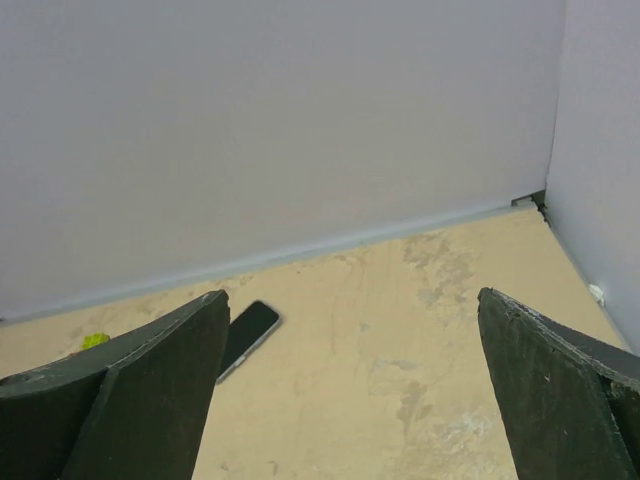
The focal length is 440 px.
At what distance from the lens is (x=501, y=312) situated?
12.0 centimetres

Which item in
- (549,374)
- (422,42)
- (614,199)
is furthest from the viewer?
(422,42)

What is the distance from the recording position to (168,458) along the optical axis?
0.104 meters

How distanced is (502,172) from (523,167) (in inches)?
1.47

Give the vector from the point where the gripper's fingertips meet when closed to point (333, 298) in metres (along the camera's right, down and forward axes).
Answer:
(0.014, 0.070, 0.584)

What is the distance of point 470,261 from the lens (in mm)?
707

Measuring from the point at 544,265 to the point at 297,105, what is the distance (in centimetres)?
45.5

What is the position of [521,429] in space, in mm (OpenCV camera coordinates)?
(51, 48, 105)

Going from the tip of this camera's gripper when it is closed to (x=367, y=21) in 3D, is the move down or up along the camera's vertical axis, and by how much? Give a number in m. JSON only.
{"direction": "up", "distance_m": 0.318}

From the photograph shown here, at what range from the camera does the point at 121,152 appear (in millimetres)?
695

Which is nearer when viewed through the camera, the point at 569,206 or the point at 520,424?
the point at 520,424

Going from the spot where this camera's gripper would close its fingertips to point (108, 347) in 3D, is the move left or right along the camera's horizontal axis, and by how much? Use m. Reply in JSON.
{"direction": "left", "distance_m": 0.055}

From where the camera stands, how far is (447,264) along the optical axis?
2.348 ft

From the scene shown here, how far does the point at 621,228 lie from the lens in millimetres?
537

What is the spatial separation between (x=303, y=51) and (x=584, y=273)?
1.769 feet

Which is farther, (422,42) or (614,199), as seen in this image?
(422,42)

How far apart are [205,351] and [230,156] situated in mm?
610

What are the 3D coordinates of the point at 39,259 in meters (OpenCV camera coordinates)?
(-0.519, 0.036, 0.842)

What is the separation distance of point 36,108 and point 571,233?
0.836m

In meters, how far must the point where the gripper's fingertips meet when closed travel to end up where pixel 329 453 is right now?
0.468

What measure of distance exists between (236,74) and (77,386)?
0.606m

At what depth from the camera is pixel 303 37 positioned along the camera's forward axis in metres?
0.586

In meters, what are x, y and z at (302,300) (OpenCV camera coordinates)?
(-0.028, 0.104, 0.748)

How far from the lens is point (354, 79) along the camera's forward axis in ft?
2.049

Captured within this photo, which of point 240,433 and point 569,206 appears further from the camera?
point 569,206

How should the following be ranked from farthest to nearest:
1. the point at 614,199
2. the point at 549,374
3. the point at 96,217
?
the point at 96,217
the point at 614,199
the point at 549,374

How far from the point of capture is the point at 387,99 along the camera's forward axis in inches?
25.43
